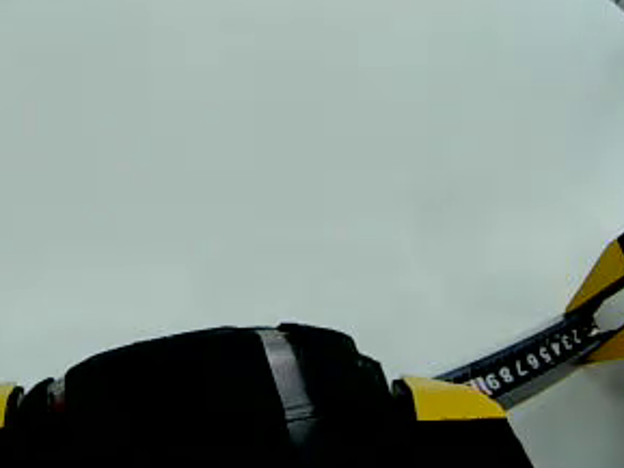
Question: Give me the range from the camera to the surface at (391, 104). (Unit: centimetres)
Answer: 29.0 cm.

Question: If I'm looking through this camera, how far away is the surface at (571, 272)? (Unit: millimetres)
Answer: 254 mm.

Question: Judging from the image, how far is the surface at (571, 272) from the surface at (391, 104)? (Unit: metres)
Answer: 0.161 m.

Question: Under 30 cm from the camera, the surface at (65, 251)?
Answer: Yes.

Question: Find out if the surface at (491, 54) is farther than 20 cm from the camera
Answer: Yes.

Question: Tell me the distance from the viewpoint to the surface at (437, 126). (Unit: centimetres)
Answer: 29.4 cm.

